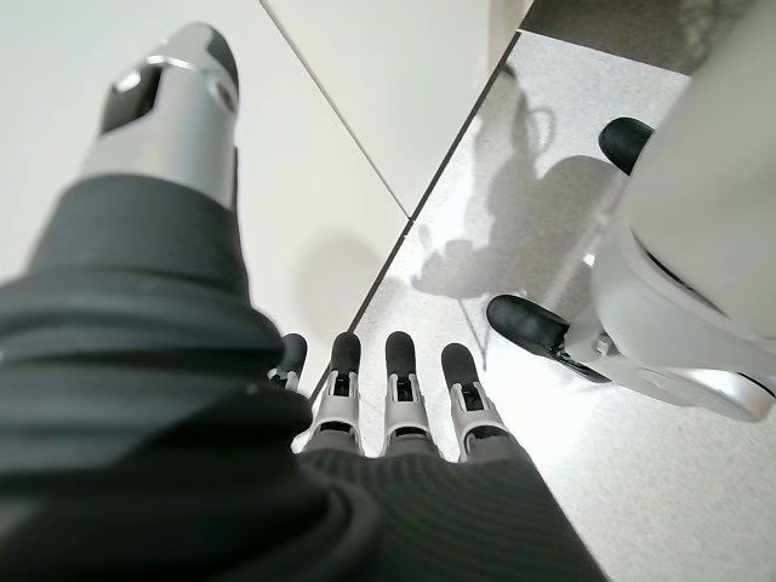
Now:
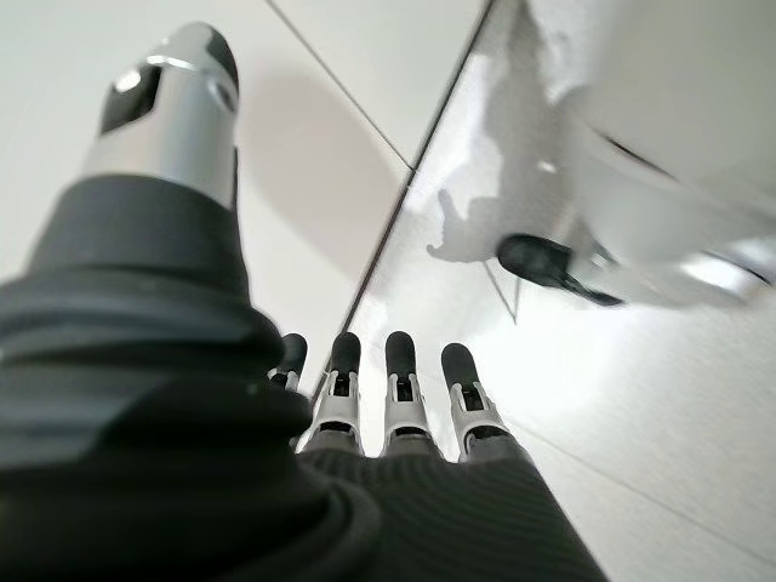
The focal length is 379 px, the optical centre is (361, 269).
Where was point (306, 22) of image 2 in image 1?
[325, 71]
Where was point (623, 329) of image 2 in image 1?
[610, 407]
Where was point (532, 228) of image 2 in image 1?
[524, 291]
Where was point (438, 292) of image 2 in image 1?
[424, 347]
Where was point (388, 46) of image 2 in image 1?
[401, 103]
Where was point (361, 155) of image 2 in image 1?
[362, 204]
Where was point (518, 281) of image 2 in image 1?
[506, 345]
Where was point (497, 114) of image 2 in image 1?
[496, 176]
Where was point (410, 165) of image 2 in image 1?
[409, 216]
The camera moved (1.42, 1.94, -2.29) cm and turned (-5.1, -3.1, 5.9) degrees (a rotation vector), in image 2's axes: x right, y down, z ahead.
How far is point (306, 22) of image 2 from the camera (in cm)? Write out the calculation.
Match in image 1: (325, 71)
Lens distortion: small
Corrected for the turn = (325, 71) rotated by (5.1, 3.1, -5.9) degrees = (321, 31)
Parallax in x = 321 − 306 = 15 px
Pixels from centre = 321 − 361 = -40 px
Depth = (focal length × move right − pixels from centre × move ahead) ÷ parallax = (379 × 1.42 − (-40) × (-2.29)) ÷ 15 = (538.18 − 91.6) ÷ 15 = 446.58 ÷ 15 = 29.8 cm
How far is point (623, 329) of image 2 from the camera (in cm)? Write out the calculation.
Match in image 1: (610, 407)
Lens distortion: too large to triangulate
Depth ≈ 55.9 cm
